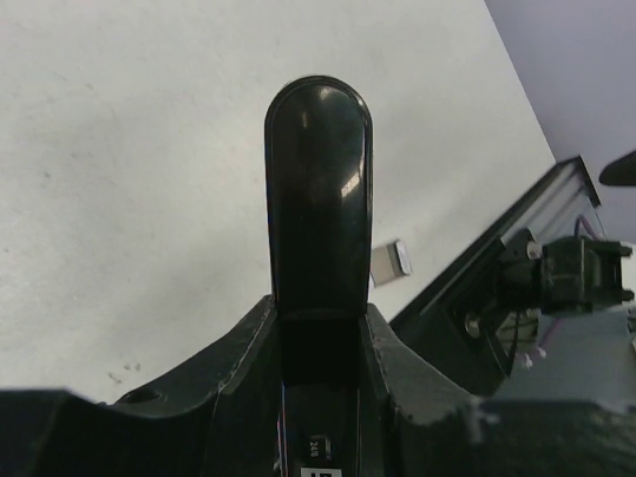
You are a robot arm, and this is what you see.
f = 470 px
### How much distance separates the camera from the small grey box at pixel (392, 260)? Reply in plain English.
49.4 centimetres from the camera.

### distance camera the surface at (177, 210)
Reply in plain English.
About 38.4 centimetres from the camera.

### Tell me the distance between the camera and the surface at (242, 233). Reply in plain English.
About 41.1 centimetres from the camera.

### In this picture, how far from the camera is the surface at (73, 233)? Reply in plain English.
I'd estimate 34.1 centimetres.

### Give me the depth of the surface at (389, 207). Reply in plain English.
Estimated at 50.8 centimetres.

